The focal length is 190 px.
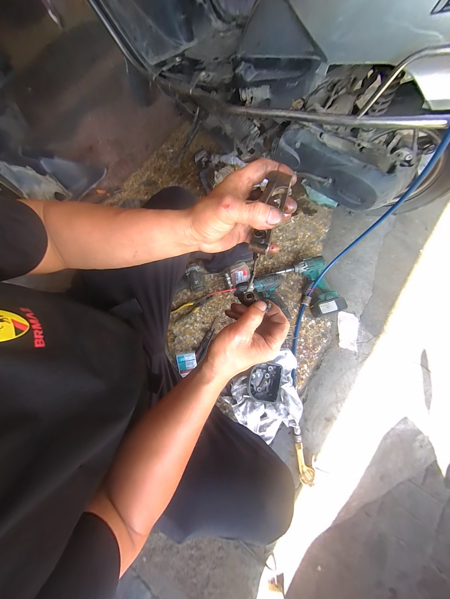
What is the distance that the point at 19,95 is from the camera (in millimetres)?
1171

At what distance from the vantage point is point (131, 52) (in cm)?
69.3

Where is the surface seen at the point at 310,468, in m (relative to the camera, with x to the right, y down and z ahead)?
(0.280, 0.554, 0.621)

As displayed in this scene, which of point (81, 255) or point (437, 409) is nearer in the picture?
point (81, 255)

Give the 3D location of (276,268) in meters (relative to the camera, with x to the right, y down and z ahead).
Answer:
(0.224, -0.136, 0.818)

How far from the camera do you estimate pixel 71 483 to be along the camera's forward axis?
16.9 centimetres

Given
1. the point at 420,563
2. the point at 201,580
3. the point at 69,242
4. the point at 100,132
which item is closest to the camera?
the point at 69,242

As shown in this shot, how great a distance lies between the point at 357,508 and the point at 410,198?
1.160 meters

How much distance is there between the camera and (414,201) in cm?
69.0

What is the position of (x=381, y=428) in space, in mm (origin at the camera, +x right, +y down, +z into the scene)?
(606, 501, 733)

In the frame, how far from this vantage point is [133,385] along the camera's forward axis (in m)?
0.271

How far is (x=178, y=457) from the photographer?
0.785 feet

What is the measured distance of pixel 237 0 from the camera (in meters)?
0.729

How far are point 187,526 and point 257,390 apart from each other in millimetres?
404

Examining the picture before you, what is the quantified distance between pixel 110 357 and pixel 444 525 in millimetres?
1277

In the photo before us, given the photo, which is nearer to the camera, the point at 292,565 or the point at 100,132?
the point at 292,565

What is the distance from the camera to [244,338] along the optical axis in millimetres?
228

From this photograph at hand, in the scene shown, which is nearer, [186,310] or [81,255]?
[81,255]

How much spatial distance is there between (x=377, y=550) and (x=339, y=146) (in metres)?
1.389

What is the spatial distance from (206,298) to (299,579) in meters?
1.077

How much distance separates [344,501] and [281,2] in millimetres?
1409

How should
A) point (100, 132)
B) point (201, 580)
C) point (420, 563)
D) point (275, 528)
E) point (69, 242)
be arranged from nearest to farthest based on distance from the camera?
point (69, 242) → point (275, 528) → point (201, 580) → point (420, 563) → point (100, 132)

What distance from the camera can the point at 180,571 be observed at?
0.517 meters
